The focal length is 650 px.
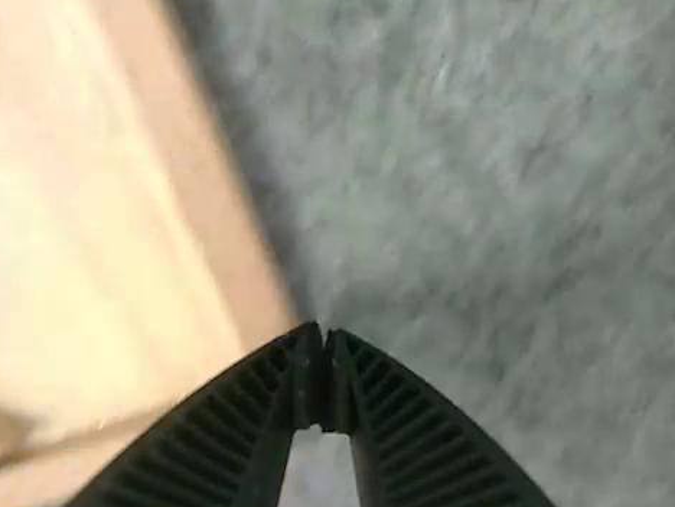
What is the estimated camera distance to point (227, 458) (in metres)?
0.092

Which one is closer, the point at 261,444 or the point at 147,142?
the point at 261,444

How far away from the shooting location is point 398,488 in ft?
0.290

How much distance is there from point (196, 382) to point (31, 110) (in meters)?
0.060

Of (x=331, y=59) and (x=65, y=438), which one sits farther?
(x=65, y=438)

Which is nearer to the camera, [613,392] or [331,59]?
[331,59]

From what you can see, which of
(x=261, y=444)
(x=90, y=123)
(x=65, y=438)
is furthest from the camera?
(x=65, y=438)

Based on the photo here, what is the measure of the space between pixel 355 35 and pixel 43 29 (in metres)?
0.053

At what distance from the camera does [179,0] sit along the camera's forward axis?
11.2cm

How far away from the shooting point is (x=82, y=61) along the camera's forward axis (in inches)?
4.52

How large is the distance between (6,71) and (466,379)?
104 mm

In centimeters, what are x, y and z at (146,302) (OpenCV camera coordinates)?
(-3.7, 0.9, 12.8)

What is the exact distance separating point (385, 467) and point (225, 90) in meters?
0.069

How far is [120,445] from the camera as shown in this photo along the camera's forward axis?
0.135 meters

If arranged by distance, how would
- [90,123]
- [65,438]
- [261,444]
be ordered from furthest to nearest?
[65,438] > [90,123] > [261,444]

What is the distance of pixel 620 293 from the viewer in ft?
0.427

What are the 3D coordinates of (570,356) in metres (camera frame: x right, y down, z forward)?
(0.049, 0.021, 0.135)

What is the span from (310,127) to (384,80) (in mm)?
16

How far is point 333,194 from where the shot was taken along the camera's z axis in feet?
0.403

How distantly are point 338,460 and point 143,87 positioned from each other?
0.085 meters

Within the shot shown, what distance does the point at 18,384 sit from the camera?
13.4 centimetres

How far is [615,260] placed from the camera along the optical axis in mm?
128

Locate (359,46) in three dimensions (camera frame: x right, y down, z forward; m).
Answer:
(0.004, -0.037, 0.115)
